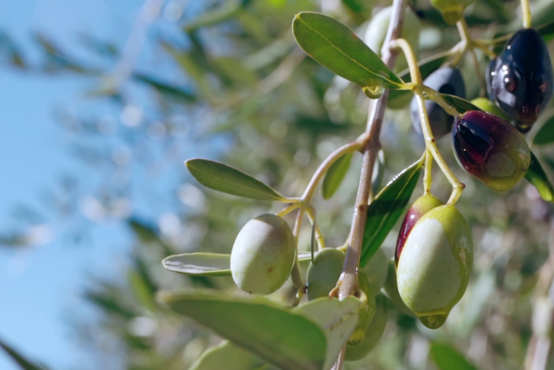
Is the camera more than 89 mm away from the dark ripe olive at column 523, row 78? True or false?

True.

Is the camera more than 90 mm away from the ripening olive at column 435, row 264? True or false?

True.

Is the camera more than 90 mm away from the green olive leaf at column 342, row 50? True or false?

True.

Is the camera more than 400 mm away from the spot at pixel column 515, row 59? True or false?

False.

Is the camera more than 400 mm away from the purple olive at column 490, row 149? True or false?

False.

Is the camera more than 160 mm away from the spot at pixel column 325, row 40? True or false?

True.

